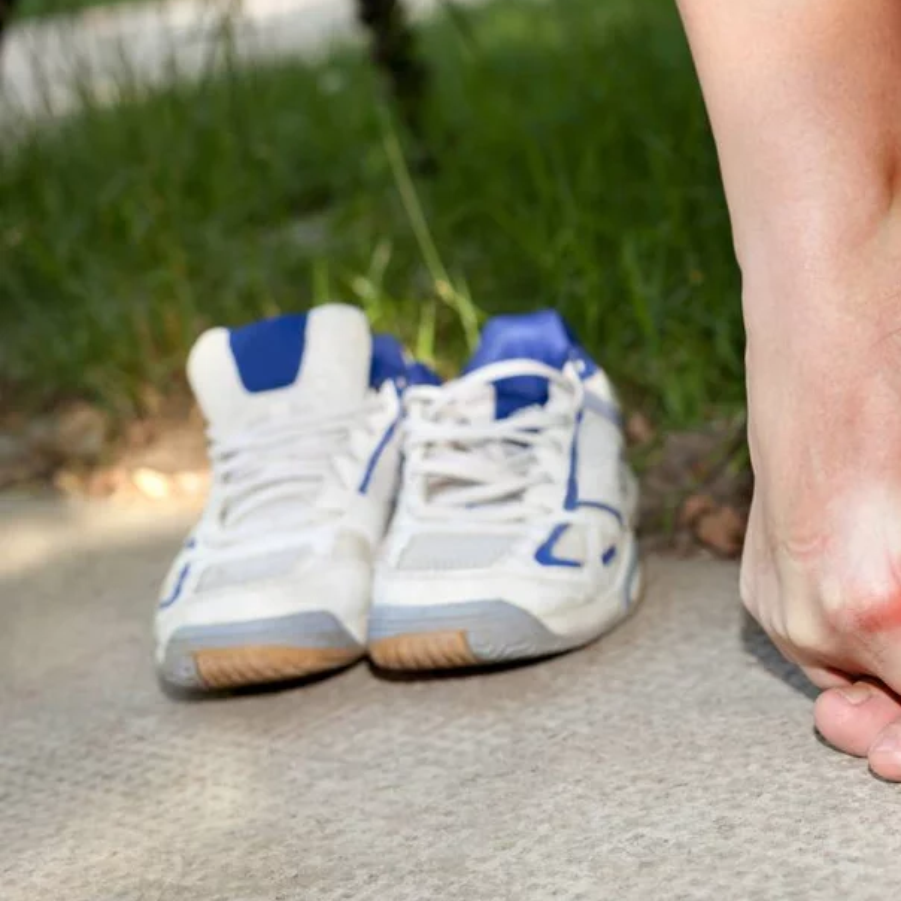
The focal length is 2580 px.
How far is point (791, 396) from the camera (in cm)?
96.9
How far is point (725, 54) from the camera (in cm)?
97.1
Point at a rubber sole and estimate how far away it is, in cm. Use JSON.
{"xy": [478, 634], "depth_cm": 104.7}
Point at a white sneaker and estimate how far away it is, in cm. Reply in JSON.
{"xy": [287, 500], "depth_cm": 111.2}
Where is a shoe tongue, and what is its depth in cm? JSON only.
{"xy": [282, 366], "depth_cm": 114.5}
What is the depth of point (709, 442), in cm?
128.2
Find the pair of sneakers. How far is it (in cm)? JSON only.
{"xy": [397, 503], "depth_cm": 113.5}
